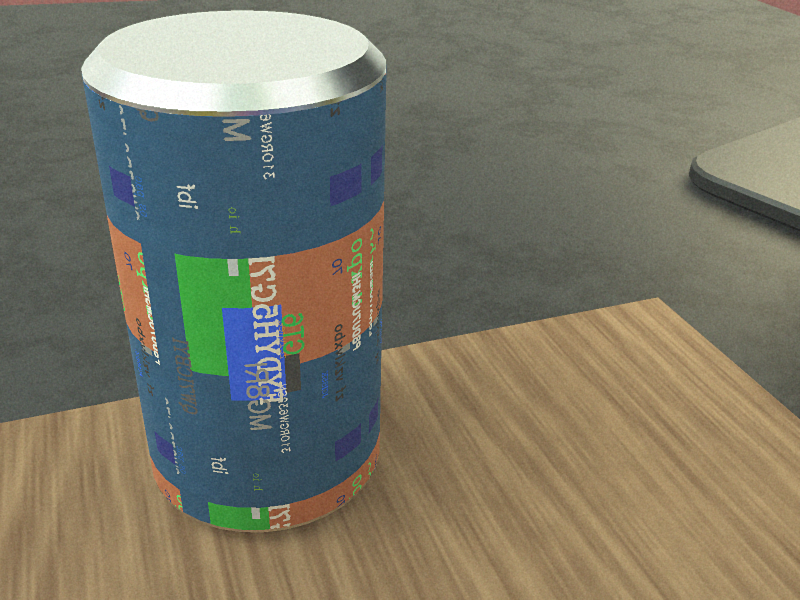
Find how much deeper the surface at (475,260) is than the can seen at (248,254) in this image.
18.1 centimeters
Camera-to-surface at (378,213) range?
19.5 centimeters
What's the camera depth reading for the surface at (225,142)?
16.1 centimeters
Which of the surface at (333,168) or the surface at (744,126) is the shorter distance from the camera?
The surface at (333,168)
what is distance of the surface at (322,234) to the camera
17.9 centimeters
